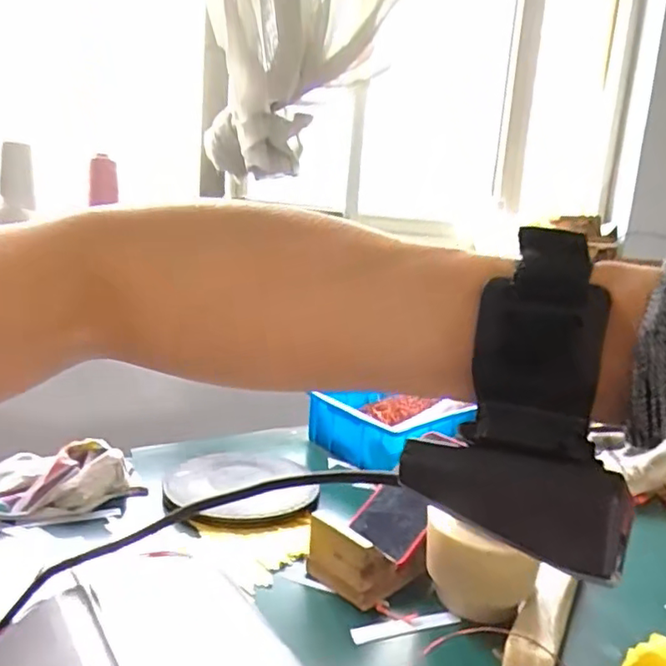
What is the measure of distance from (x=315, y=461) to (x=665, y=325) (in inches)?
30.16

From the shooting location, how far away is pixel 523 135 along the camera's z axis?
2.034 m

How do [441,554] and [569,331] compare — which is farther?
[441,554]

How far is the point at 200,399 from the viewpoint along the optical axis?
3.609 feet

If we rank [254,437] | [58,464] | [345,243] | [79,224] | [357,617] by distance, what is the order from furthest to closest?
[254,437], [58,464], [357,617], [79,224], [345,243]

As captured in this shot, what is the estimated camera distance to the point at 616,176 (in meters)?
2.057

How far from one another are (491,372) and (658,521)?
75.4 centimetres

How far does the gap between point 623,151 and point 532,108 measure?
0.346 metres

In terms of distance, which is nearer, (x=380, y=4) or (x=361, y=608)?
(x=361, y=608)

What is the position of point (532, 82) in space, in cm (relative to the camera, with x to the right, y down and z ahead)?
(62.8, -79.1, 187.5)

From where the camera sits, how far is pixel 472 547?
0.570 m

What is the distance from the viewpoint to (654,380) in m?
0.160

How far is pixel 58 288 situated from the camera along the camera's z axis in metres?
0.219

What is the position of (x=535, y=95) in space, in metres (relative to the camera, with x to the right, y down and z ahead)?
(0.651, -0.764, 1.913)

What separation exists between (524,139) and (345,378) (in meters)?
2.062

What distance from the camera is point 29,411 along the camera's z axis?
0.988m

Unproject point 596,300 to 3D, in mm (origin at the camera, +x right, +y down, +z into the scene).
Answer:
(77, -9, 174)

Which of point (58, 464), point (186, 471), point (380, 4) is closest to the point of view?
point (58, 464)

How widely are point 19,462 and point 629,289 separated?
704 mm

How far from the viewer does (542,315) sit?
0.179 m

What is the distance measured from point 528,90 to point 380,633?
1802 mm

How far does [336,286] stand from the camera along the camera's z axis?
19.9cm
